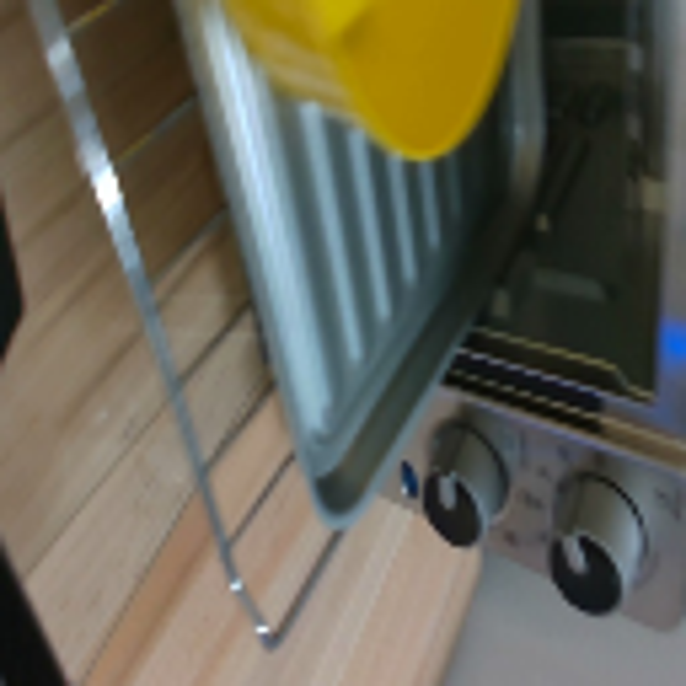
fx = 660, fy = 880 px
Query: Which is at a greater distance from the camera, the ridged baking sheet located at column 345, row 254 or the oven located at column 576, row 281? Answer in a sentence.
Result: Of the ridged baking sheet located at column 345, row 254 and the oven located at column 576, row 281, the one sitting further away is the oven.
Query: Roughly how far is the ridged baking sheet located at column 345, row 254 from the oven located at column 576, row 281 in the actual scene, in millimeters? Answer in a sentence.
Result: In the real scene, the ridged baking sheet located at column 345, row 254 and the oven located at column 576, row 281 are separated by 124 mm, point to point.
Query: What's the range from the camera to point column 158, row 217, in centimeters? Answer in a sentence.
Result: From where the picture was taken, point column 158, row 217 is about 29.8 cm away.
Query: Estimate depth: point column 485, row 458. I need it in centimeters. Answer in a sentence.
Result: In this image, the depth of point column 485, row 458 is roughly 29.9 cm.
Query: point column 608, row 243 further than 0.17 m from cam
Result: Yes.
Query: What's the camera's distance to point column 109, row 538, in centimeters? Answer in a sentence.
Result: Point column 109, row 538 has a depth from the camera of 29.0 cm.
